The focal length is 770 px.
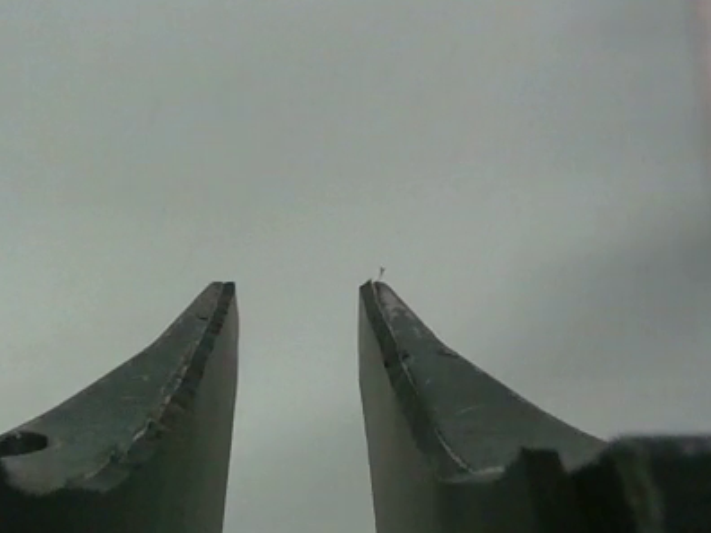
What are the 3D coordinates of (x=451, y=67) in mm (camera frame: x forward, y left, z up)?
(542, -67, 141)

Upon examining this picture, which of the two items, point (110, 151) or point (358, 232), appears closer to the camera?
point (110, 151)

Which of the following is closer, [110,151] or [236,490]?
[110,151]

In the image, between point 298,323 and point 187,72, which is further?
point 298,323

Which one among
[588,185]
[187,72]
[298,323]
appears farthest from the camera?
[588,185]

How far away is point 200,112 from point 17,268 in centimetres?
13.8

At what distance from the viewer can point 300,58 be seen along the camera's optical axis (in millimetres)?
486

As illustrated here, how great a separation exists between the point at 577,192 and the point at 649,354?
0.465 feet

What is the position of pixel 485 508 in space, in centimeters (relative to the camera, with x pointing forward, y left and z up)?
(4.7, -0.8, -1.4)

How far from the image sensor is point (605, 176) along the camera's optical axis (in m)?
0.61

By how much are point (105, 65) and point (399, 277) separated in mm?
230

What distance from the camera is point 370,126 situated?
0.51 meters

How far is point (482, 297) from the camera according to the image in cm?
55.0

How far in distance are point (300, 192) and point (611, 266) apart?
26.6 centimetres

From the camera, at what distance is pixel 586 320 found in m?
0.60

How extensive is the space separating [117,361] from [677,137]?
1.581ft

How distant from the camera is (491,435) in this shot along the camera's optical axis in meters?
0.08

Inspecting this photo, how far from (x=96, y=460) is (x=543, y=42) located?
22.56 inches

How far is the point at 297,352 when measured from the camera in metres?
0.48

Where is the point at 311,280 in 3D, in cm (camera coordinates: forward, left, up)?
(48.7, 2.9, -0.8)

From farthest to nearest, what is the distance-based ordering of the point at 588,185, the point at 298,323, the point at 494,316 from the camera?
the point at 588,185 > the point at 494,316 > the point at 298,323

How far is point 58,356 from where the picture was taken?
0.41 metres

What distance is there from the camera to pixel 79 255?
419mm
